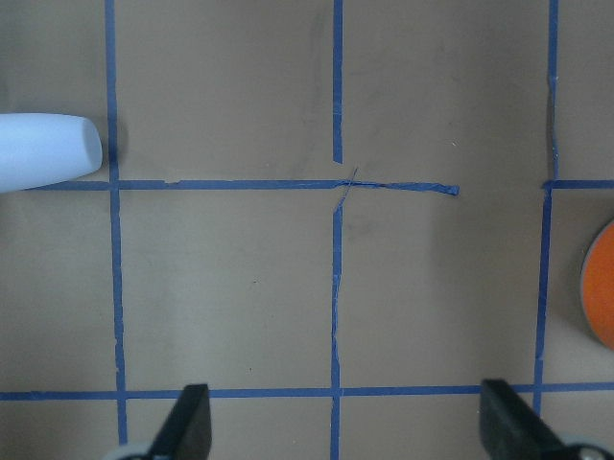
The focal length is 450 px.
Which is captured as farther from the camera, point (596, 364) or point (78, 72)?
point (596, 364)

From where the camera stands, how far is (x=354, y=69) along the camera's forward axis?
480mm

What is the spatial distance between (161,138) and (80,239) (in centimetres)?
14.3

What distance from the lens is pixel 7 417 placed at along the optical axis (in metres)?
0.501

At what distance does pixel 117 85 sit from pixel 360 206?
0.956ft

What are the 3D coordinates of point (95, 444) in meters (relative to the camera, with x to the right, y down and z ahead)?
(-0.243, 0.243, 0.507)

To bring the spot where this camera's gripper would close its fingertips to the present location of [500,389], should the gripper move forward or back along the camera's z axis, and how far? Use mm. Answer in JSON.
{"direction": "back", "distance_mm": 25}

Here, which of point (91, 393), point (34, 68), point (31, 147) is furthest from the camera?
point (91, 393)

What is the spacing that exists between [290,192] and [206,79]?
15.0 centimetres

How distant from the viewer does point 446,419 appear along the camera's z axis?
20.37 inches

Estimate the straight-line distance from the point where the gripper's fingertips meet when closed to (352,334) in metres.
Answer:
0.352

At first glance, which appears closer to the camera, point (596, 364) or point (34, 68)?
point (34, 68)

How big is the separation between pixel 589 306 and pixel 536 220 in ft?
0.364

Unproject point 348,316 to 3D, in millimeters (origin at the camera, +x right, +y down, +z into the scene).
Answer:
(46, 96, 503)

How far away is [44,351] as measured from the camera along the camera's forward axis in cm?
49.6

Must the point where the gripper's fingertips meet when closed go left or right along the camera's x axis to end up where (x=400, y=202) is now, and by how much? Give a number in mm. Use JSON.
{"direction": "right", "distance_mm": 90}

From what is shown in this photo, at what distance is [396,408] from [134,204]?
0.375m

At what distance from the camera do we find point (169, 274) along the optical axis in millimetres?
493

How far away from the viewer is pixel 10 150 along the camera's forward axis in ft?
1.340

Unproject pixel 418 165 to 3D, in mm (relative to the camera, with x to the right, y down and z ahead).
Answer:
(122, -73, 492)

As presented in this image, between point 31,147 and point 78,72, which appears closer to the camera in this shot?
point 31,147

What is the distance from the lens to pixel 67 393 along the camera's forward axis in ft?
1.645

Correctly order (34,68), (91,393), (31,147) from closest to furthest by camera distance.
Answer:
1. (31,147)
2. (34,68)
3. (91,393)

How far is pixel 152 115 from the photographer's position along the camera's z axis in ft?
1.569

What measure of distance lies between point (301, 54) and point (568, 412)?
513mm

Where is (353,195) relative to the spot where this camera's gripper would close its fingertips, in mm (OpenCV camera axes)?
(38, -97, 332)

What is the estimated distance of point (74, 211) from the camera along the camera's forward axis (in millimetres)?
485
